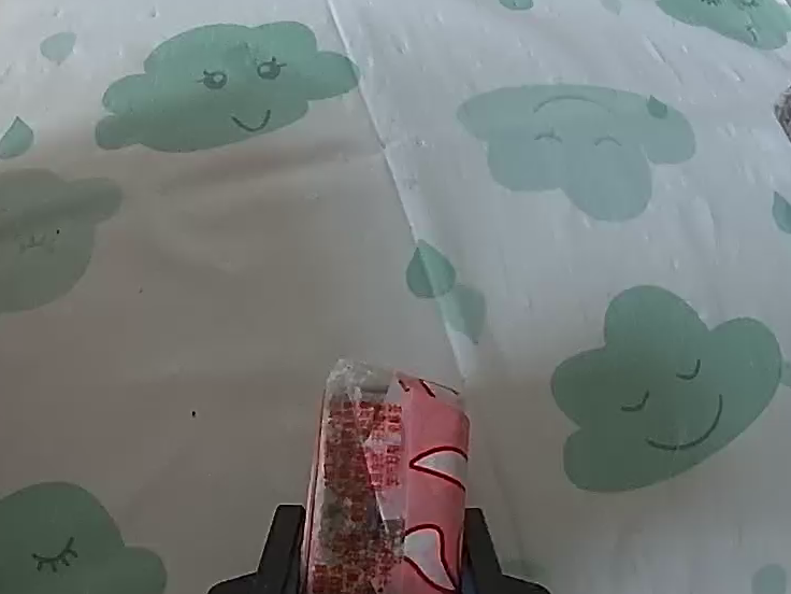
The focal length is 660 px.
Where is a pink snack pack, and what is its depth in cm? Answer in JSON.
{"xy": [380, 552], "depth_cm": 9.6}
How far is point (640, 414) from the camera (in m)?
0.14
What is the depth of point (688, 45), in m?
0.18
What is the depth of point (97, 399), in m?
0.13
